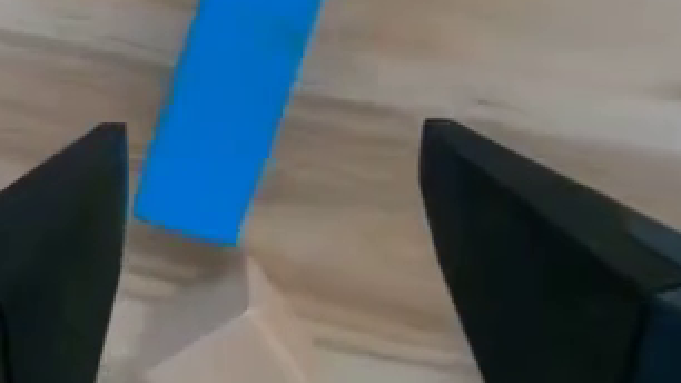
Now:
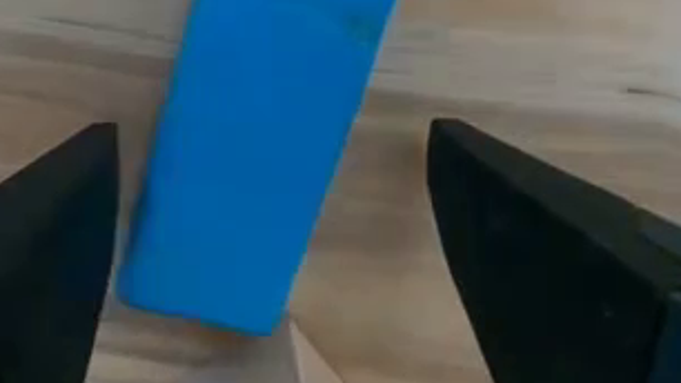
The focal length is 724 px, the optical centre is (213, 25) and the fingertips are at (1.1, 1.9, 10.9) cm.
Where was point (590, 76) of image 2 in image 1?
[448, 89]
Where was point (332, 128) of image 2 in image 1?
[271, 115]
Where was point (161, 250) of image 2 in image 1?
[160, 190]
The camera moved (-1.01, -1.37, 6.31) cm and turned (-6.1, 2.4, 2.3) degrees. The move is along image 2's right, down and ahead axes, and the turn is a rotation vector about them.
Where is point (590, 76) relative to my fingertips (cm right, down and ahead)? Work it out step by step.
In image 1: (448, 89)
Lens distortion: small
With the camera's turn undone = (448, 89) rotated by (6.1, -2.4, -2.3) degrees = (415, 3)
Disparity in x = 415 − 590 = -175 px
Pixels from centre = 415 − 213 = 202 px
Depth = (focal length × move right − pixels from centre × move ahead) ÷ disparity = (724 × (-1.01) − 202 × 6.31) ÷ (-175) = (-731.24 − 1274.62) ÷ (-175) = -2005.86 ÷ (-175) = 11.5 cm
Right of the camera = (x − centre x) × depth ÷ focal length = (590 − 213) × 11.5 ÷ 724 = 6.0 cm
Down from the camera = (y − centre y) × depth ÷ focal length = (76 − 25) × 11.5 ÷ 724 = 0.8 cm
From the fingertips = (right, down, depth) − fingertips = (6.0, 0.8, 11.5) − (1.1, 1.9, 10.9) = (4.9, -1.1, 0.6) cm
Would the fingertips close on that exact spot? maybe
